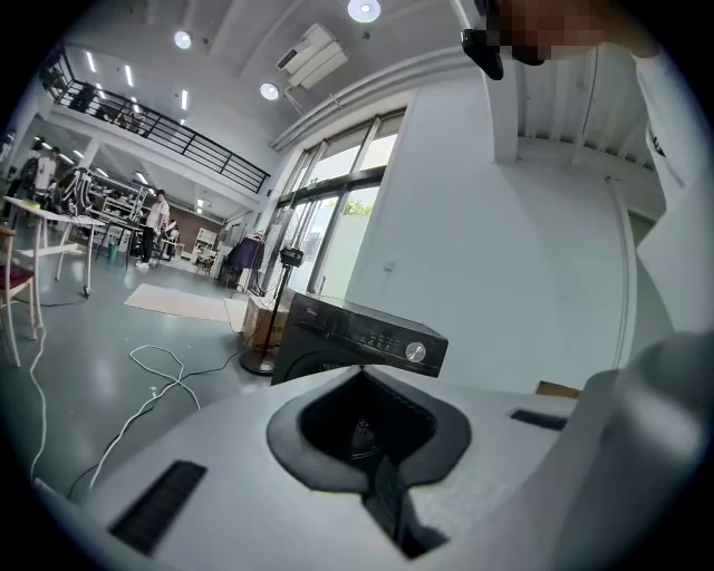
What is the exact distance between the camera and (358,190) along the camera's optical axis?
2444 millimetres

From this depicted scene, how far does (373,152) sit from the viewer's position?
8.179 feet

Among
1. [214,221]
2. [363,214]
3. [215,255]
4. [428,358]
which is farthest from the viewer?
[214,221]

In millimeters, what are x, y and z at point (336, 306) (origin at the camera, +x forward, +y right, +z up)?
(590, -78, -78)

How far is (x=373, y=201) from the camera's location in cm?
222.1

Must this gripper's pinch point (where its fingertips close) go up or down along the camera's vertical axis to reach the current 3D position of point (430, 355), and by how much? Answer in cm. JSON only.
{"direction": "down", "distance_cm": 17.4}

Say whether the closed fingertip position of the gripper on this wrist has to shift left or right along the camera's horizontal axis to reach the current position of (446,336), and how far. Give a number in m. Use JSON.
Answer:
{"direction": "right", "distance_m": 0.624}

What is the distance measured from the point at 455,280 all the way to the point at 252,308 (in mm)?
1932

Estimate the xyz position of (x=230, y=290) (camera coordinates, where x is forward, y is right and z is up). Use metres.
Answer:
(3.402, -2.994, -0.150)

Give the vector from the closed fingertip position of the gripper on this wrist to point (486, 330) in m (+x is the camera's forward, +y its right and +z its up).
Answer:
(0.846, 0.856, -0.261)

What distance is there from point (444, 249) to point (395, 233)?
0.481 meters

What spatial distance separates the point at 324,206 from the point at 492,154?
2.551 meters

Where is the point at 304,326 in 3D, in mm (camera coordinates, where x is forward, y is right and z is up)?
(607, -204, -158)

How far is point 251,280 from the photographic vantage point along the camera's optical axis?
382.2cm

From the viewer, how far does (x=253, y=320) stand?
1548 millimetres

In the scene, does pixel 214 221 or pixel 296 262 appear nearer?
pixel 296 262

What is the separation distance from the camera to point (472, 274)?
3.553 feet

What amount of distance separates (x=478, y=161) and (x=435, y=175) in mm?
434

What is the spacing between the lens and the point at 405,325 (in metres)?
0.601

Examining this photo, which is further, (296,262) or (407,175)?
(407,175)

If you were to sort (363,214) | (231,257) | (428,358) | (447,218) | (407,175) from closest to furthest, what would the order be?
(428,358) < (447,218) < (407,175) < (363,214) < (231,257)

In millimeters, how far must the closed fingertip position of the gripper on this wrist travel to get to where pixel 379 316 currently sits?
575

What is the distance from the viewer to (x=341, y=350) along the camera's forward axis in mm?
555

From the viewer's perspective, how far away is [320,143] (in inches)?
147.20

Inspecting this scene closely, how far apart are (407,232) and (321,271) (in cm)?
143.6

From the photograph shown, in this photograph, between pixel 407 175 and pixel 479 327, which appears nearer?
pixel 479 327

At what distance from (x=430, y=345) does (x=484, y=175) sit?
1559 mm
